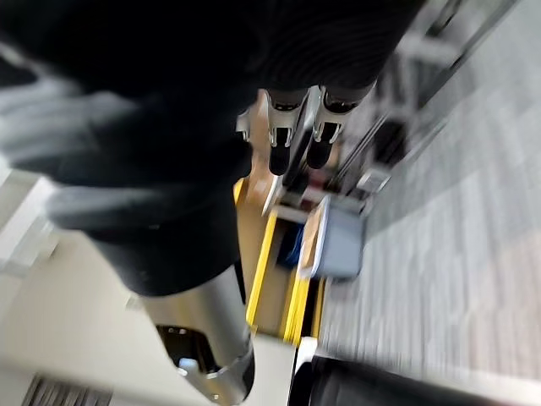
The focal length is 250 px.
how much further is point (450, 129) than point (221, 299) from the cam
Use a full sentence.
Point (450, 129) sits deeper in the scene than point (221, 299), by 101.0 cm.
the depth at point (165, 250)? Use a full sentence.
The distance from the camera to point (165, 250) is 6.8 cm.
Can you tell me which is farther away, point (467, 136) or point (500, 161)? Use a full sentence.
Given point (467, 136) and point (500, 161), the farther one from the lens is point (467, 136).
